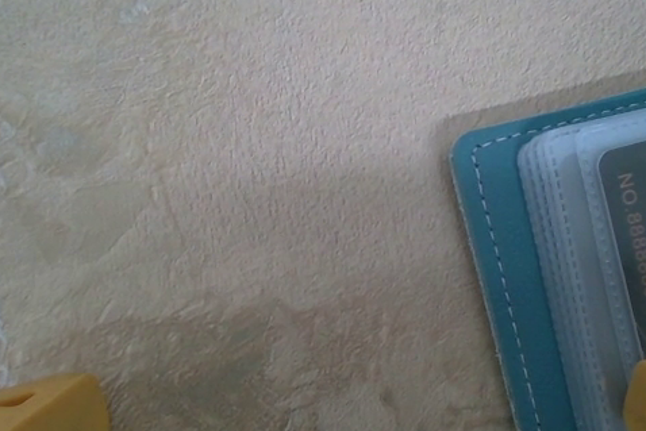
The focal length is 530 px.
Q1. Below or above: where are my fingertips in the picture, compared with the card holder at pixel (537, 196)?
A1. The fingertips appear below the card holder at pixel (537, 196) in the picture.

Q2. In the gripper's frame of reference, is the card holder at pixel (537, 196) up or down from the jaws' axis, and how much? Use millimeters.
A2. Move 29 mm up.

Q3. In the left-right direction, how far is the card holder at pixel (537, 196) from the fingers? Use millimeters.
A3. 33 mm to the right, roughly.

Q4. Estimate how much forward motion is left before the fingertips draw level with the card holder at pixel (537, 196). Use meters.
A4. Roughly 0.019 m ahead of the tips.

